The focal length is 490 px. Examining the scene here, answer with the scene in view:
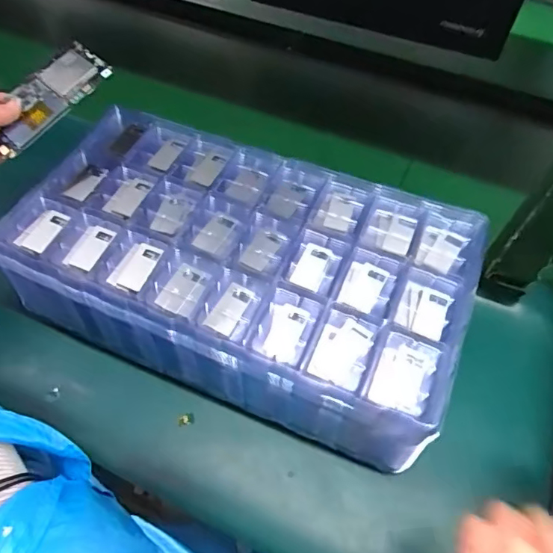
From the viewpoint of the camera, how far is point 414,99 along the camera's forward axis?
78.9cm

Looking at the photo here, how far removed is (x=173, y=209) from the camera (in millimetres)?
450

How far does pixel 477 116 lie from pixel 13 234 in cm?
68.7

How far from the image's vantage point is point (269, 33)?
811mm

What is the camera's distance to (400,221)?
1.481 feet

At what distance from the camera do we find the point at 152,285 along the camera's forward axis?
0.400 metres

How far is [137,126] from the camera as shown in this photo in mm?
501

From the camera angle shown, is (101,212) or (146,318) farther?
(101,212)

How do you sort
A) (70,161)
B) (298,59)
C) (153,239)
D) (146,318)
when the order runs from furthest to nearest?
(298,59) → (70,161) → (153,239) → (146,318)

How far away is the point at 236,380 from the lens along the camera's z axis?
0.407 m

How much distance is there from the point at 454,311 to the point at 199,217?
23.1cm

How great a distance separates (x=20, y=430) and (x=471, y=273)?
0.352 meters

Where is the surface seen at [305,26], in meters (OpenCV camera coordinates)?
(0.045, -0.399, 0.785)

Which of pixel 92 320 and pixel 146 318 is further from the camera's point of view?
pixel 92 320

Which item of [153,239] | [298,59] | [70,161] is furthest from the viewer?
[298,59]

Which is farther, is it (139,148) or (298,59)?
(298,59)

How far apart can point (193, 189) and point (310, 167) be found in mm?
116

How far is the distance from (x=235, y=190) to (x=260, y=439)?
0.227 meters

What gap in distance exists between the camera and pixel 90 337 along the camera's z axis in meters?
0.475

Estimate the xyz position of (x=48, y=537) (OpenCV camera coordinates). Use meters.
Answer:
(-0.110, 0.126, 0.234)

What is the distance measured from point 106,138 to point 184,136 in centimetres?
8.0

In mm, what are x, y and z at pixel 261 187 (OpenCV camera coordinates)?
(-14, -85, 468)

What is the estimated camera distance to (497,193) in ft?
2.076
